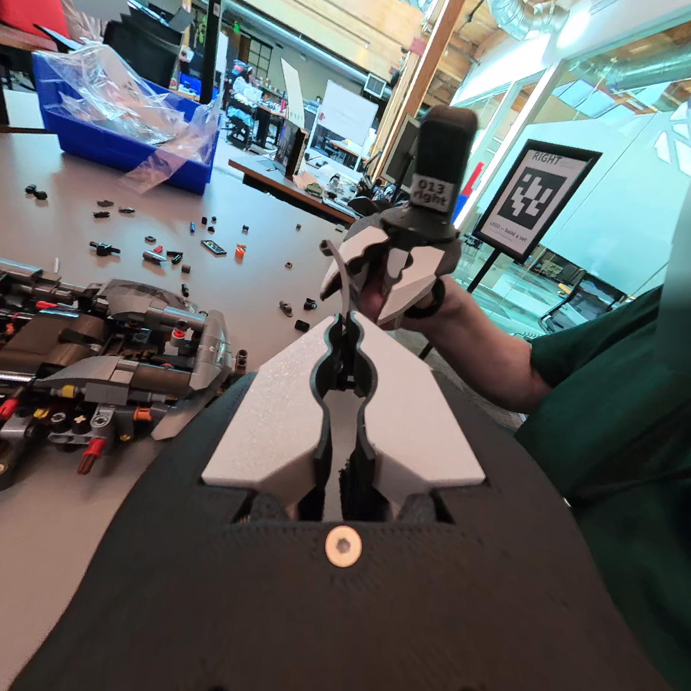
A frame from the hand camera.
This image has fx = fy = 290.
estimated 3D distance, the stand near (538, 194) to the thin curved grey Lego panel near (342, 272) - 41 inches
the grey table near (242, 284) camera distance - 13 inches
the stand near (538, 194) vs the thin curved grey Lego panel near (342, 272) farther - The stand
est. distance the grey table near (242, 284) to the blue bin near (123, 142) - 12 inches
